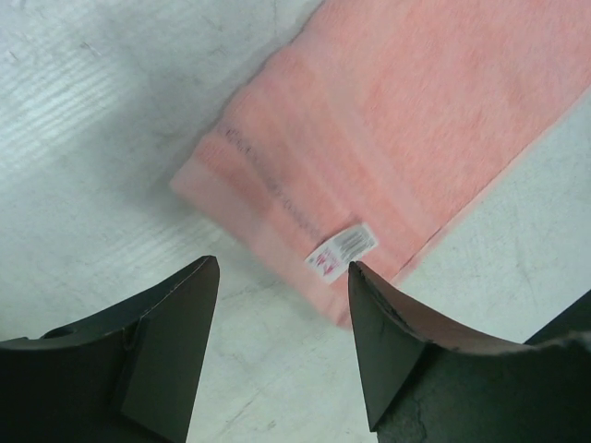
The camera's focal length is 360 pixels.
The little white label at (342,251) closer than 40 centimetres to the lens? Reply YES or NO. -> YES.
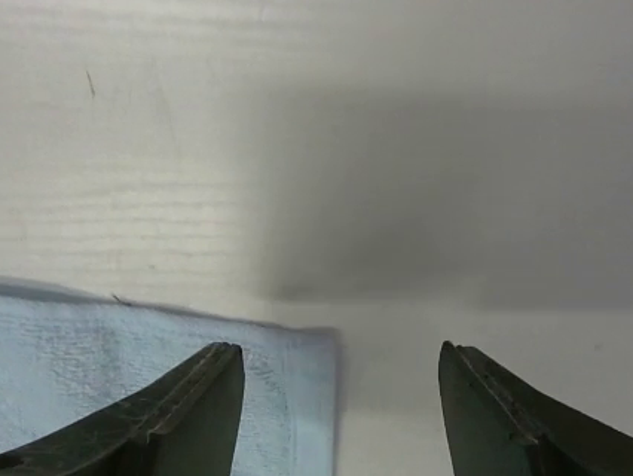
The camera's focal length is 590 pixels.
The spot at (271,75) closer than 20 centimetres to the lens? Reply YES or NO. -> YES.
